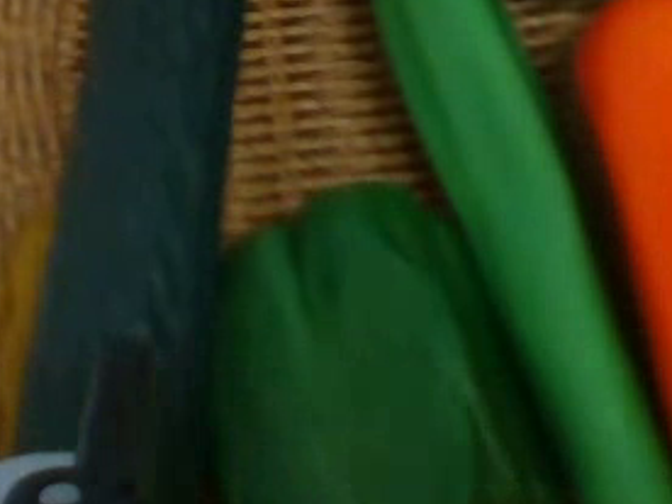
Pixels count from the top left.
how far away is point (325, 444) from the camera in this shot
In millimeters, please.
Its depth is about 293 mm.
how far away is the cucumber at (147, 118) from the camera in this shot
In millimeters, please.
Its depth is about 296 mm.
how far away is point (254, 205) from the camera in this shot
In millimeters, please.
Its depth is about 372 mm.
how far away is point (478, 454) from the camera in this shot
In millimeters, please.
Its depth is about 288 mm.
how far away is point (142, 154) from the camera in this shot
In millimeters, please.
Its depth is about 294 mm.
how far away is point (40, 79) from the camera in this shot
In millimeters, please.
Its depth is about 391 mm.
